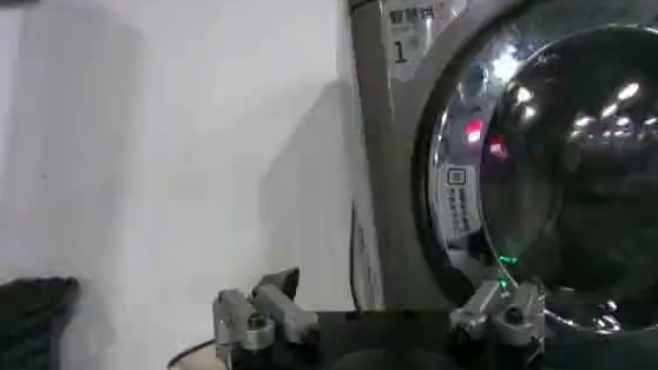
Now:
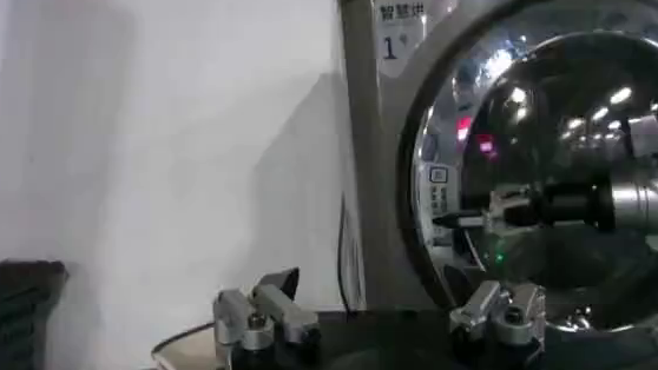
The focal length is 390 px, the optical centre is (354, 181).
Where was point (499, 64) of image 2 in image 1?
[510, 63]
